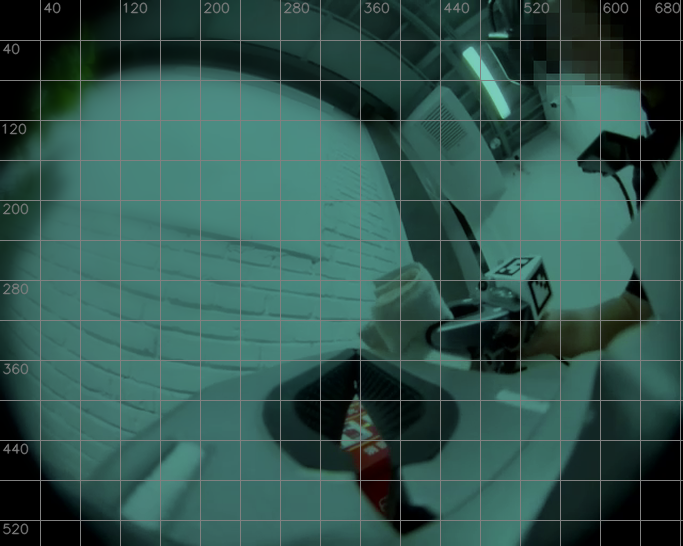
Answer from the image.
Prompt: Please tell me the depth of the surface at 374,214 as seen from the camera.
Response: 28.8 in

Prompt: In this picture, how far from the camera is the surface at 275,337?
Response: 13.4 in

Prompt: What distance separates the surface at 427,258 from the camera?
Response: 28.0 in

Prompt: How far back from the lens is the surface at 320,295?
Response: 17.2 in

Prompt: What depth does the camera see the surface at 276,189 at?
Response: 19.7 in

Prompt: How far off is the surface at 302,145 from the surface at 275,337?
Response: 33.7 in

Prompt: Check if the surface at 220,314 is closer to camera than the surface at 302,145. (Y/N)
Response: Y

